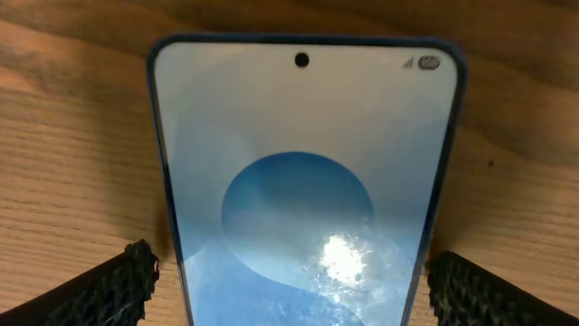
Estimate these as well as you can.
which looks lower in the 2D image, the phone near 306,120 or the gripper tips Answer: The gripper tips.
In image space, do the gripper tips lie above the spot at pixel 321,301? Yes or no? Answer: Yes.
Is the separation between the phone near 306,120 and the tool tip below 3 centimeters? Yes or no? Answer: No.
